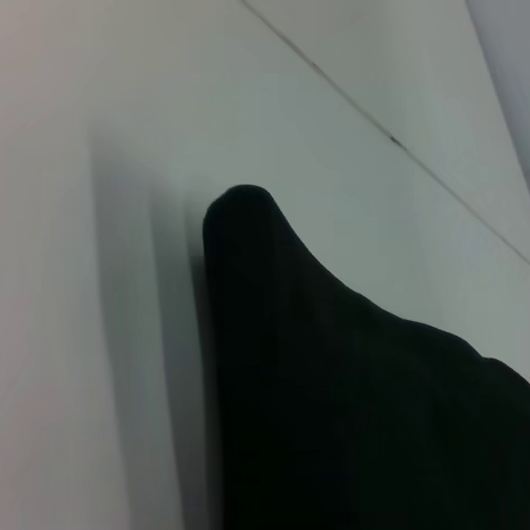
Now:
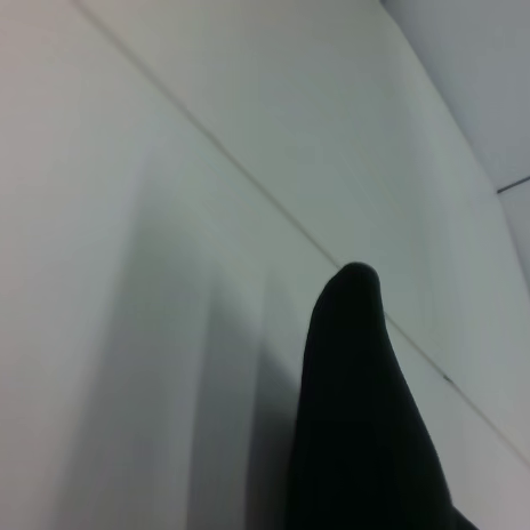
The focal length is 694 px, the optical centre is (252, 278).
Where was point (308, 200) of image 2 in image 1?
out of view
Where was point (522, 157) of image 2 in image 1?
out of view
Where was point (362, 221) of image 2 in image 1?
out of view
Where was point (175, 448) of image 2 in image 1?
[77, 203]
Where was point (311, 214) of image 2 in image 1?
out of view
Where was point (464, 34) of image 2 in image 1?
out of view
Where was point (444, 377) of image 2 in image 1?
[391, 138]
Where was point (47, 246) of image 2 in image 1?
out of view
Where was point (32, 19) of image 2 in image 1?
out of view
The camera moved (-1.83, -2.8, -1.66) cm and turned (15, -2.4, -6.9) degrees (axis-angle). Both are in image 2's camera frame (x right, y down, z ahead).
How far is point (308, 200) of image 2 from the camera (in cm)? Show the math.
Match in image 1: out of view, so can't triangulate
Estimated depth: about 40.6 cm
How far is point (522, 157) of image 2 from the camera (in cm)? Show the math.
Match in image 1: out of view, so can't triangulate
Estimated depth: about 101.5 cm
